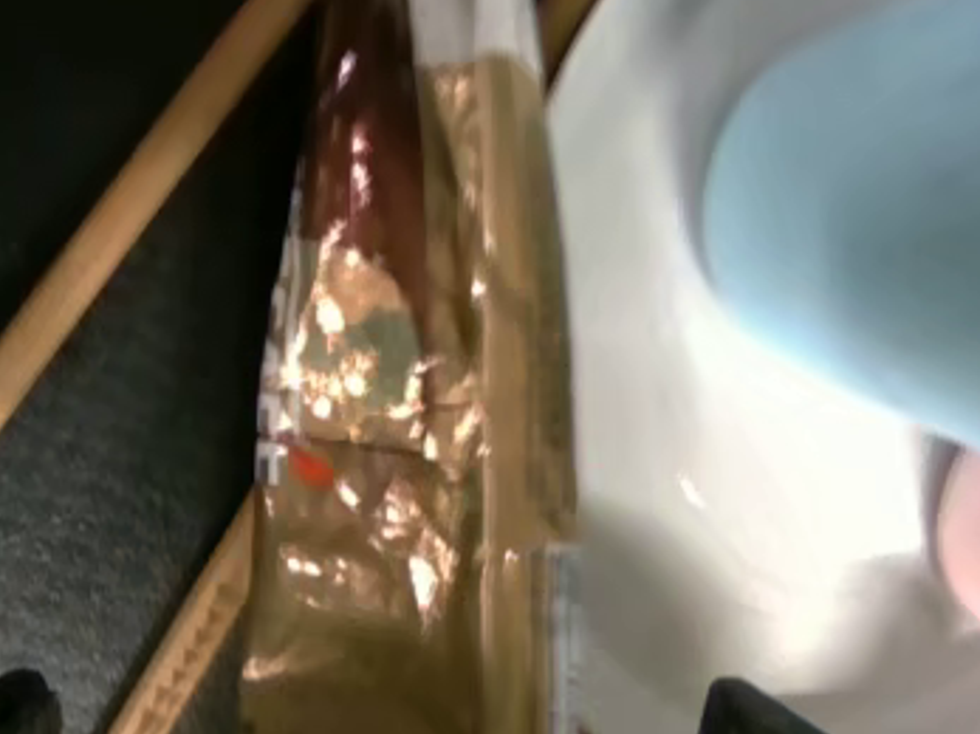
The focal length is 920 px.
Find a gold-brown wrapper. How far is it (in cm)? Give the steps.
Position in the image: (408, 676)
Edge pixels: (258, 475), (571, 475)
Size in the image = 571 - 258 = 313 px
Actual size: about 3.8 cm
Distance = focal length * actual size / size in the image = 920 * 3.8 / 313 = 11.2 cm
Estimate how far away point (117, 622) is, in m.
0.14
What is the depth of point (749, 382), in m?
0.17
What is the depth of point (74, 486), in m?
0.14
